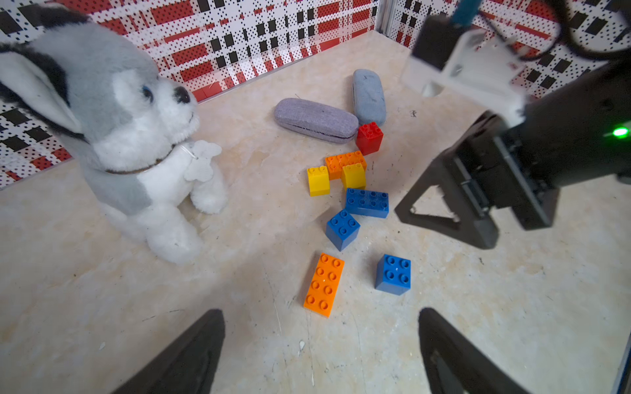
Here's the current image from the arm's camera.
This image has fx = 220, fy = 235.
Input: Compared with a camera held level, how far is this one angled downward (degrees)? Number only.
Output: 58
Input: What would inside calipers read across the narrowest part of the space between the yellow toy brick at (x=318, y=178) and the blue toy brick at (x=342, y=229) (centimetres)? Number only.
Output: 5
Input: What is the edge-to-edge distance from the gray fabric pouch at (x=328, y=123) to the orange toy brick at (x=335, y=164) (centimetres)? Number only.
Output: 3
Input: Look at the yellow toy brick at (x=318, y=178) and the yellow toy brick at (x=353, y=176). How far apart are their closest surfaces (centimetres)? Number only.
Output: 2
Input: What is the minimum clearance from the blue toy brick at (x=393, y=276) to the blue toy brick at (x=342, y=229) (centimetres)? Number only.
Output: 4
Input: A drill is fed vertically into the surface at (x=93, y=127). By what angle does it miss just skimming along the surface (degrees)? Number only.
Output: 14
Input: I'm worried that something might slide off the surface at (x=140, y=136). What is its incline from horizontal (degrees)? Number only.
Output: 82
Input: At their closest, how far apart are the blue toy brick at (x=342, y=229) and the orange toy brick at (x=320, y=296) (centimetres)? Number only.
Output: 2
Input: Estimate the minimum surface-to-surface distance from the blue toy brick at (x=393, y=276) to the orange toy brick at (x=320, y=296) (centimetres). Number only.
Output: 4
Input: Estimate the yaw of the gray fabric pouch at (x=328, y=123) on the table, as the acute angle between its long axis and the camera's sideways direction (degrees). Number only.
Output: 19
